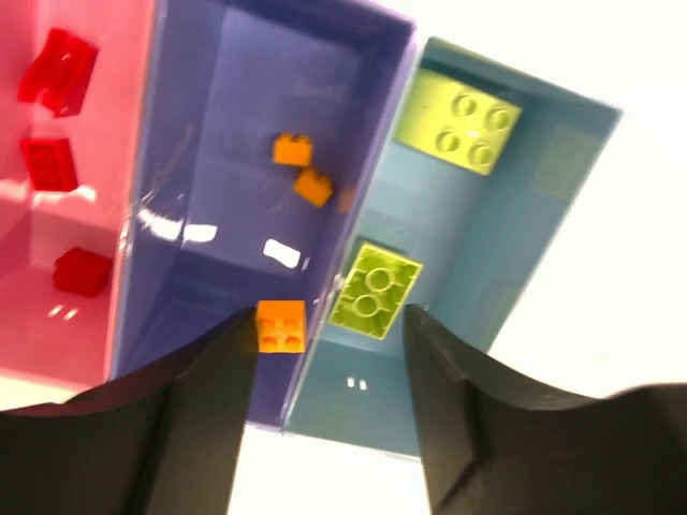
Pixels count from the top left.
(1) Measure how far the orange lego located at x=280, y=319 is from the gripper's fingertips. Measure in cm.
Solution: around 1.8 cm
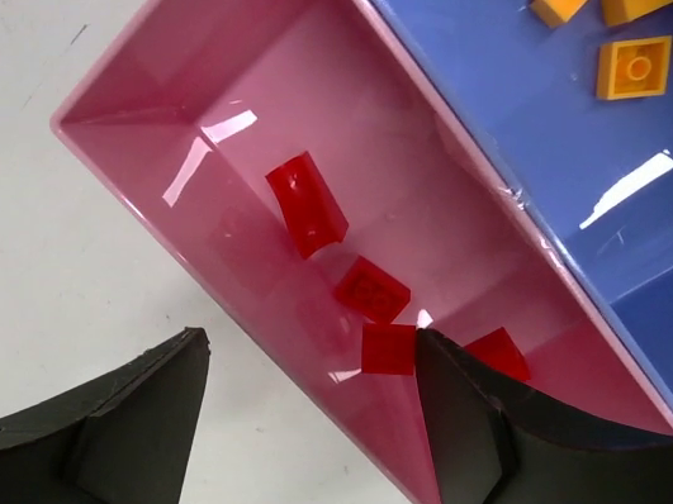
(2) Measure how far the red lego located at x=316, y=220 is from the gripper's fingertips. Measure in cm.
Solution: around 4.6 cm
